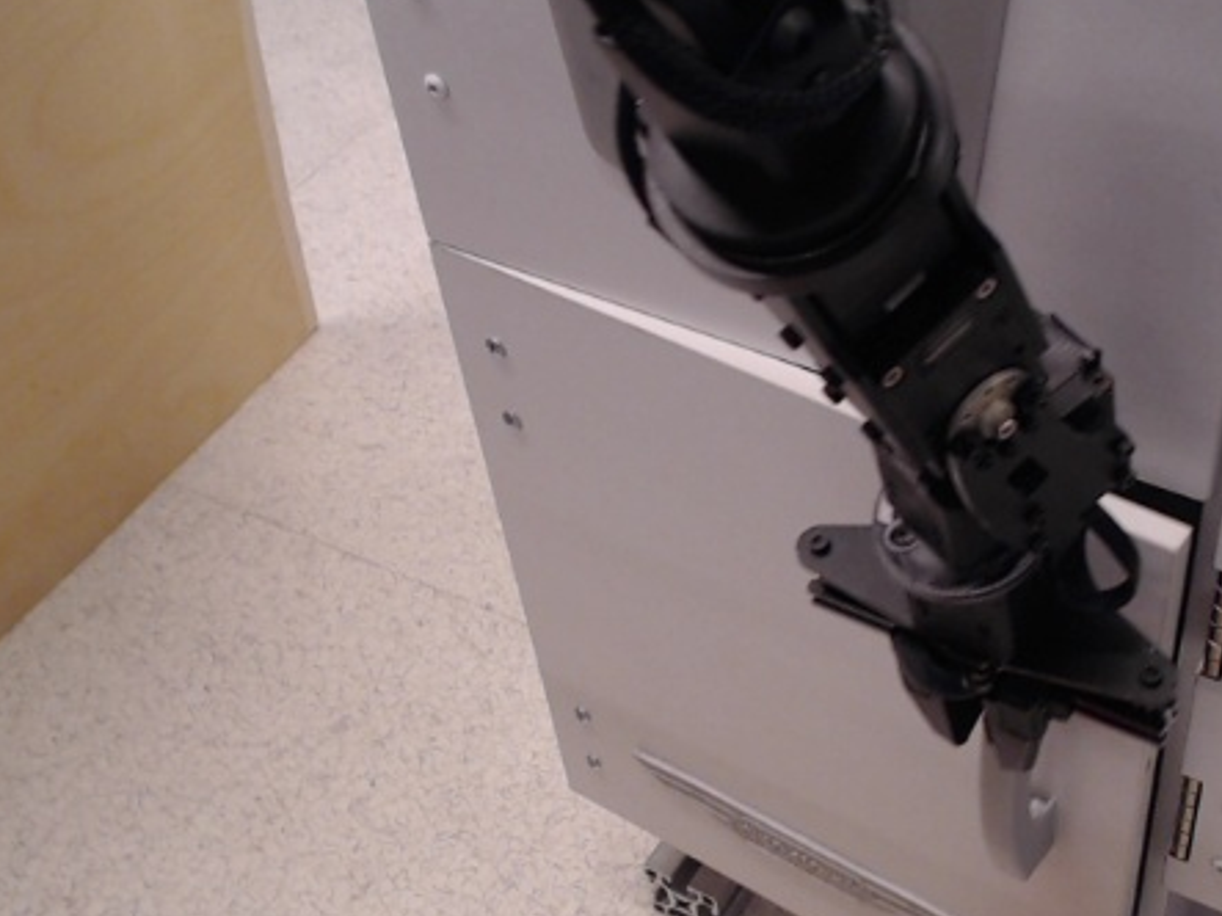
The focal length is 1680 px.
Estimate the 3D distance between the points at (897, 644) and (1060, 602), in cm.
4.5
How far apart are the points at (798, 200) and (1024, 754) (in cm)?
24.0
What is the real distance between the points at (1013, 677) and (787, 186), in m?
0.21
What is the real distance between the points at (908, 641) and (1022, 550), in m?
0.07
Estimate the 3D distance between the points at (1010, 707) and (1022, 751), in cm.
3.0
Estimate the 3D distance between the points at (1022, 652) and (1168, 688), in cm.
3.6
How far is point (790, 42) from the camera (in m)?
0.22
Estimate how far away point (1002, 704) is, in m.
0.42
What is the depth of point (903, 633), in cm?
43.0
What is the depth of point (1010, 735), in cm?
43.7
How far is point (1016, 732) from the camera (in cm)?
43.3
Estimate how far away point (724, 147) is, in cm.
23.1
